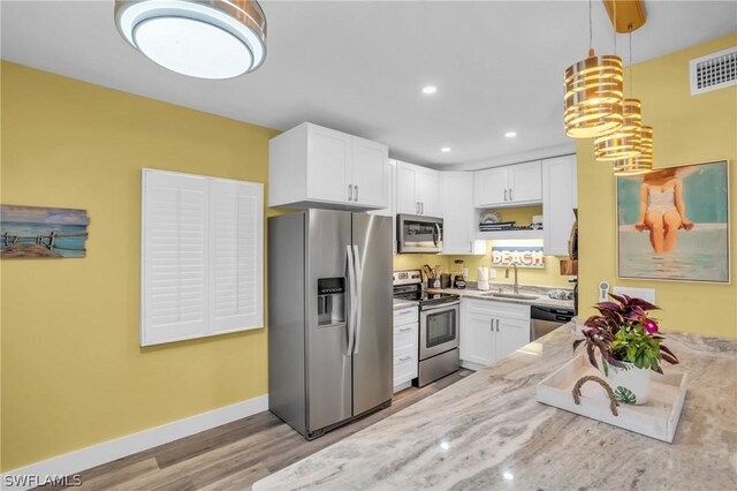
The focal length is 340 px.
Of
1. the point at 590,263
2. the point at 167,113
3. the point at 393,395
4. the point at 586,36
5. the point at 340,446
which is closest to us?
the point at 340,446

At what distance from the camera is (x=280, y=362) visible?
3031mm

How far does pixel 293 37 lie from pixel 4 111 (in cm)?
183

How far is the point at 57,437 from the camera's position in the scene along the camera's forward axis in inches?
86.8

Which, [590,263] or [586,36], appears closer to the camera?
[586,36]

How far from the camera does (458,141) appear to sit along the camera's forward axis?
11.7 ft

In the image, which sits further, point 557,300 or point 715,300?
point 557,300

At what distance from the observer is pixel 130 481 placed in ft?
7.20

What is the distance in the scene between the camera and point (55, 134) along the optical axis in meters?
2.21

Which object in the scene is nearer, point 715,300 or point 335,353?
point 715,300

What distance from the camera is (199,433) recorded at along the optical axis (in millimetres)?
2744

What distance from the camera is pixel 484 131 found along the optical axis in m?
3.28

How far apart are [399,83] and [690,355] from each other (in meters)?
2.27

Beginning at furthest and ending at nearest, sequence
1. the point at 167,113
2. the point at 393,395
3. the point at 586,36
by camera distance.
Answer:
1. the point at 393,395
2. the point at 167,113
3. the point at 586,36

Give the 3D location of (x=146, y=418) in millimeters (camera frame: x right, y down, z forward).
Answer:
(-1649, 1289, 2539)

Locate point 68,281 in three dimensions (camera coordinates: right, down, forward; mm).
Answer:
(-1980, 239, 2254)

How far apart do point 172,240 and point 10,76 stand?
1302mm

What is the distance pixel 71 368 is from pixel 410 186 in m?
3.41

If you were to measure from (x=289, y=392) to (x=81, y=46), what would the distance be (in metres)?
2.72

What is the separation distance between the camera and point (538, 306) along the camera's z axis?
3.48 m

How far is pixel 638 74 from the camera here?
6.74 ft

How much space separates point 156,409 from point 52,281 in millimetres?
1159

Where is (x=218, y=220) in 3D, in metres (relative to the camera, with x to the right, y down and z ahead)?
(-1.25, -0.21, 2.84)
